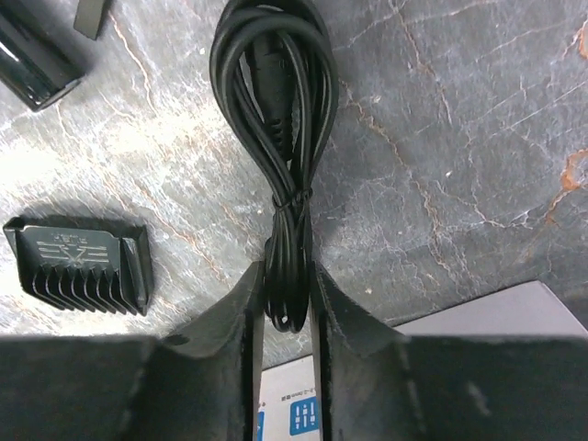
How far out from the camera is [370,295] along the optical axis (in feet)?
0.54

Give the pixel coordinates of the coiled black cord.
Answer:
[277,120]

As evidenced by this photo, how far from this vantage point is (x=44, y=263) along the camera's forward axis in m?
0.14

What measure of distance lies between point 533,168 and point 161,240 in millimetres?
143

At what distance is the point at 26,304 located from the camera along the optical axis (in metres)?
0.17

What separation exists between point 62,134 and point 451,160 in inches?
5.25

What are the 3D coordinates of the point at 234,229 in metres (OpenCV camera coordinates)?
(-0.023, 0.003, 0.142)

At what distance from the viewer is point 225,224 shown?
14.1 centimetres

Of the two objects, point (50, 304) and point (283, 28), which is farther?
point (50, 304)

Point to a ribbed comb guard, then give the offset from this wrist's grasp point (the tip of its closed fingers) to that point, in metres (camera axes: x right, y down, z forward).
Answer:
[78,266], offset (-0.082, -0.003, -0.009)

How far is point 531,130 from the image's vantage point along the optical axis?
119 millimetres

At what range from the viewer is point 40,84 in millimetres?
96

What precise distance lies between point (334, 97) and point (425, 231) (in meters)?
0.07

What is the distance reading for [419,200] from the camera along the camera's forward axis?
0.14 meters

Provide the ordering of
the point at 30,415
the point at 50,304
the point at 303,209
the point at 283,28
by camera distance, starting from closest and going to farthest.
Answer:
the point at 30,415 → the point at 283,28 → the point at 303,209 → the point at 50,304

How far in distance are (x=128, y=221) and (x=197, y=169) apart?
0.124ft

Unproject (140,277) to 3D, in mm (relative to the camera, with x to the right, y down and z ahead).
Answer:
(-62, 23, 147)

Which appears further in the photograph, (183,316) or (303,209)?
(183,316)

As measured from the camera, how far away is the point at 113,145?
122 mm
